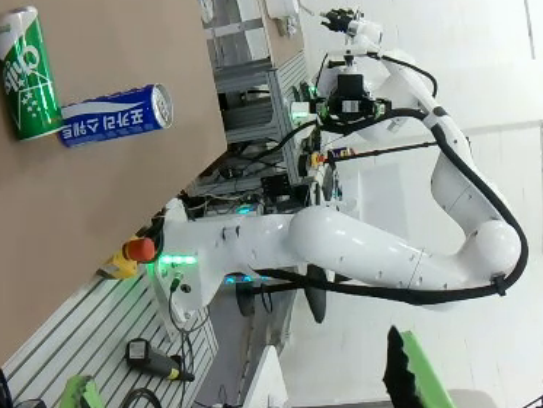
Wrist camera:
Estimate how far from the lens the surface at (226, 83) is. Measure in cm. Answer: about 292.8 cm
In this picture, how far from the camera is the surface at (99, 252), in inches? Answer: about 25.4 in
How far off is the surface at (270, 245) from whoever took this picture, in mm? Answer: about 1024 mm
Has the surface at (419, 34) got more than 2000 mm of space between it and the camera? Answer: yes
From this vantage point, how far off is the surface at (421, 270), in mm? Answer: about 950 mm
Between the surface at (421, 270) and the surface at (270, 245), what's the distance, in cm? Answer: about 29.4 cm
